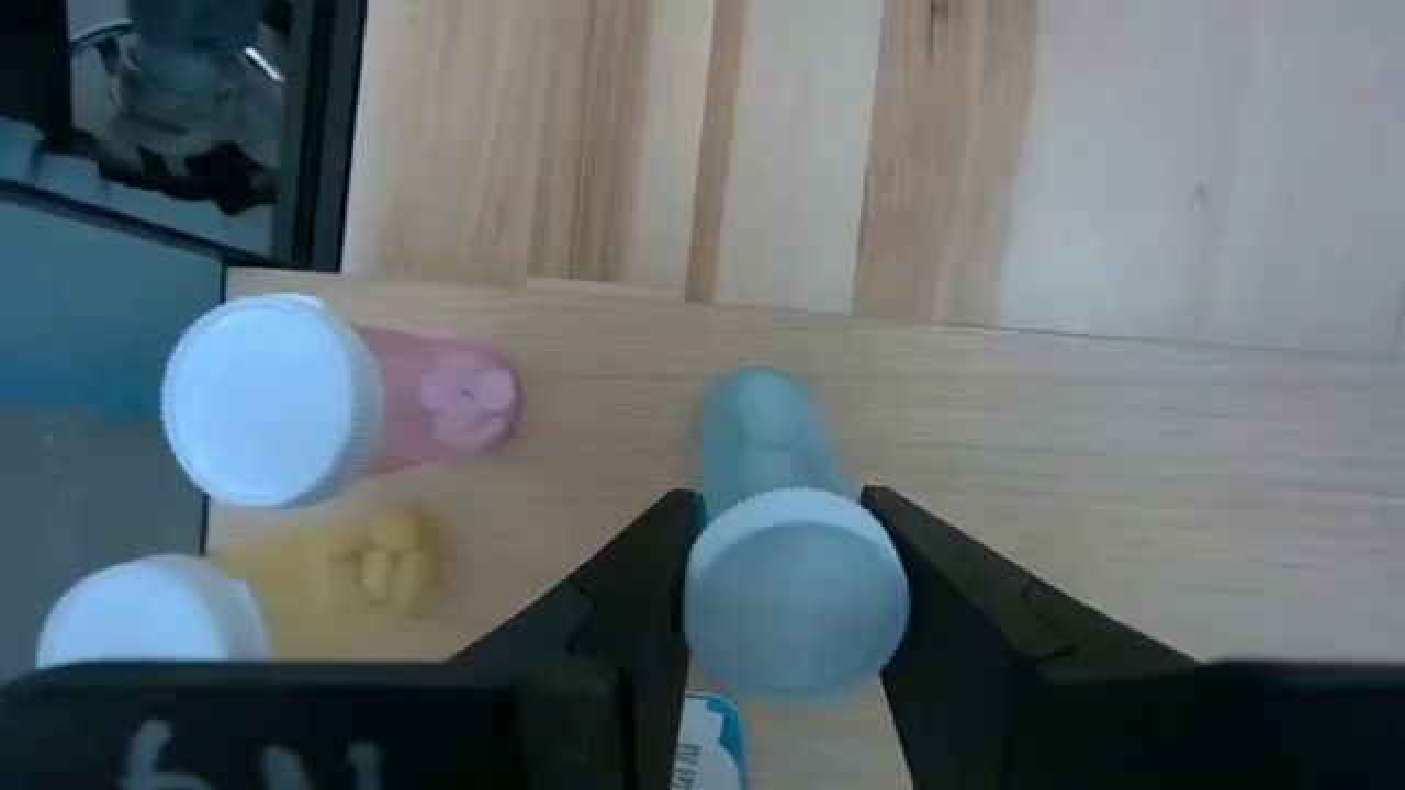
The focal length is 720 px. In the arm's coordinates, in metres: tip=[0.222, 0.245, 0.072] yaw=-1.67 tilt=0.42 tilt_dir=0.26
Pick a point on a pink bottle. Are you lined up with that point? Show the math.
Pink bottle: pixel (315, 402)
Going straight down, the gripper lands at: (781, 523)
Gap right in the picture ≈ -0.054 m
Gap up in the picture ≈ 0.018 m
Picture right, in the arm's axes = (cos(yaw), sin(yaw)) = (cos(-1.67), sin(-1.67)) = (-0.099, -0.995)
Picture up, in the arm's axes = (-sin(yaw), cos(yaw)) = (0.995, -0.099)
Move = gap right * picture right + gap up * picture up = -0.054 * (-0.099, -0.995) + 0.018 * (0.995, -0.099) = (0.023, 0.052) m
Goal = tip + move = (0.222, 0.245) + (0.023, 0.052) = (0.245, 0.297) m
Distance to move = sqrt(0.023^2 + 0.052^2) = 0.057 m
Lined up (within 0.02 m)? 0.057 >= 0.02, so no
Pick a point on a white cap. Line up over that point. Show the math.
White cap: pixel (271, 387)
Going straight down, the gripper lands at: (781, 523)
Gap right in the picture ≈ -0.059 m
Gap up in the picture ≈ 0.019 m
Picture right, in the arm's axes = (cos(yaw), sin(yaw)) = (cos(-1.67), sin(-1.67)) = (-0.099, -0.995)
Picture up, in the arm's axes = (-sin(yaw), cos(yaw)) = (0.995, -0.099)
Move = gap right * picture right + gap up * picture up = -0.059 * (-0.099, -0.995) + 0.019 * (0.995, -0.099) = (0.025, 0.057) m
Goal = tip + move = (0.222, 0.245) + (0.025, 0.057) = (0.247, 0.302) m
Distance to move = sqrt(0.025^2 + 0.057^2) = 0.062 m
Lined up before the move (within 0.02 m)? 0.062 >= 0.02, so no
